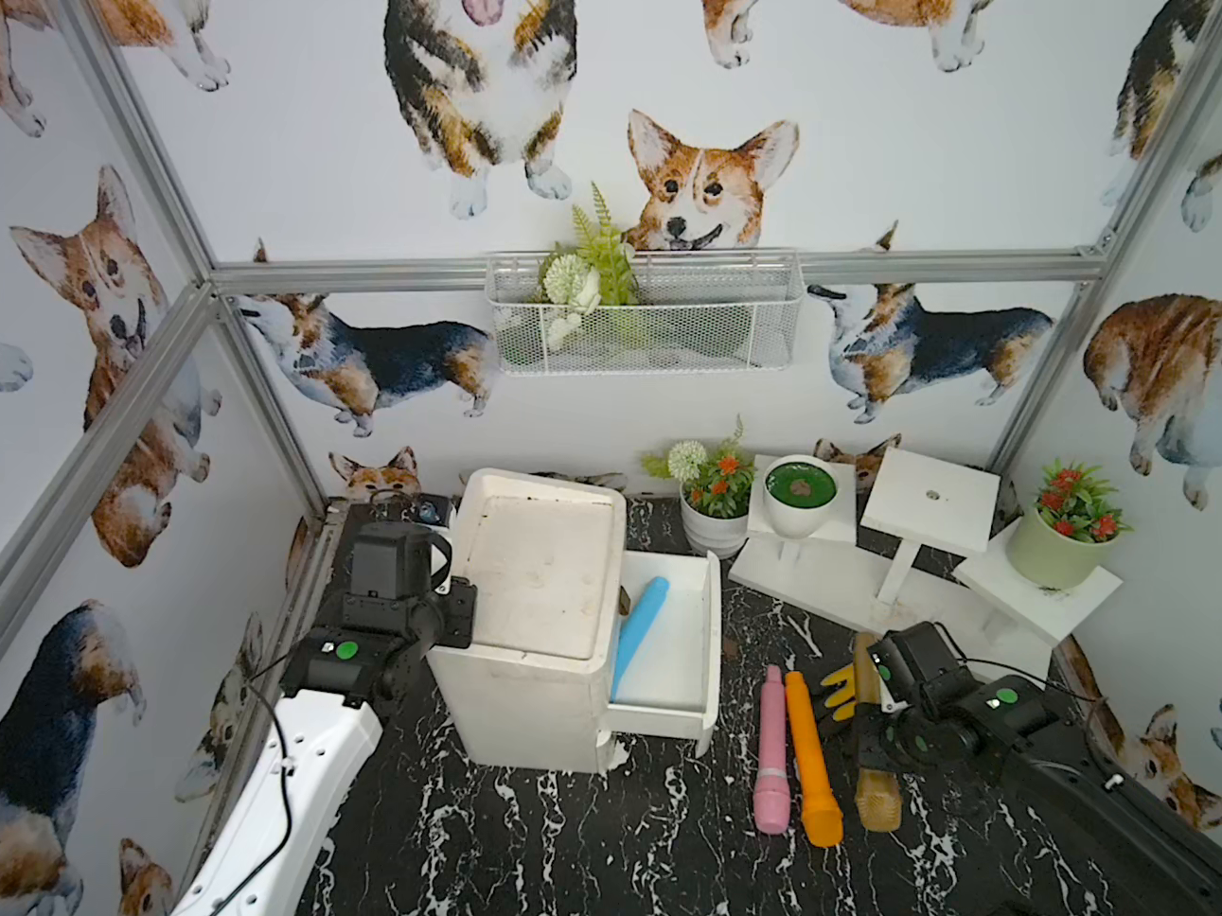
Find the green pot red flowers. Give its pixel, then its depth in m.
(1055, 545), 0.845 m
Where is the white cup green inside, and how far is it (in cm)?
(799, 492), 92.5 cm
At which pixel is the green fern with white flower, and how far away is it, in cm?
(573, 289), 83.5 cm
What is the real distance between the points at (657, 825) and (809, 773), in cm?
20.3
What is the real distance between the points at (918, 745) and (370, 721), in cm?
48.4
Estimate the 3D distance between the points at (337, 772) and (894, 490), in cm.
74.4
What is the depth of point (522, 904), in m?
0.820
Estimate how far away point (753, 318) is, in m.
0.872
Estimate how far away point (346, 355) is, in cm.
104.7
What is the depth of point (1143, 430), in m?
0.924
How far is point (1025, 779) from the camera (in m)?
0.536
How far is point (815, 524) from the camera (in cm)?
95.5
